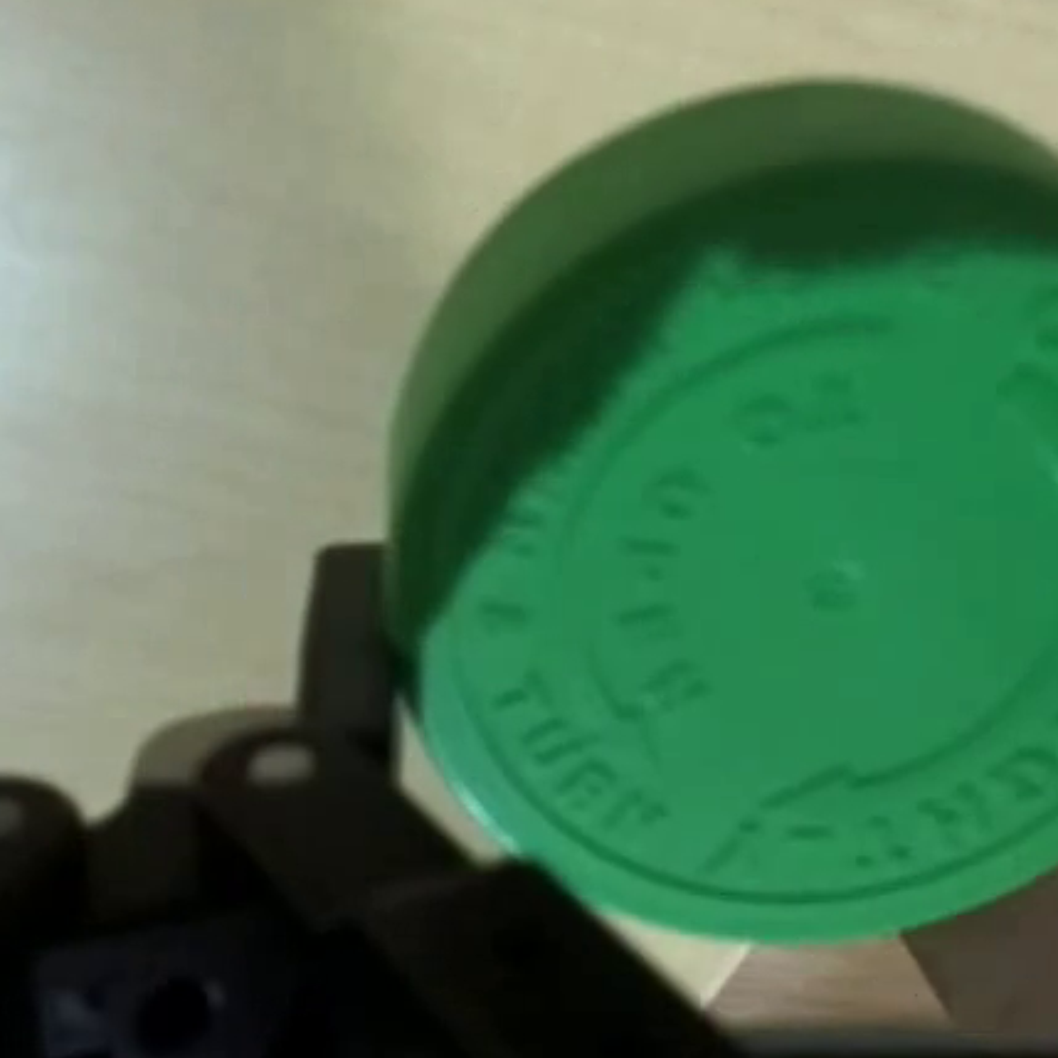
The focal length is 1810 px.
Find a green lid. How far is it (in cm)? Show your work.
Location: (839, 561)
Edges: (832, 80), (832, 943)
Apparent size = 943 - 80 = 863 px
Actual size: about 7.3 cm
Depth = focal length * actual size / apparent size = 1810 * 7.3 / 863 = 15.3 cm
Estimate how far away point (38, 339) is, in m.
0.318
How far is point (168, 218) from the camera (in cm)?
31.0
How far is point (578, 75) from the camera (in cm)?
31.2
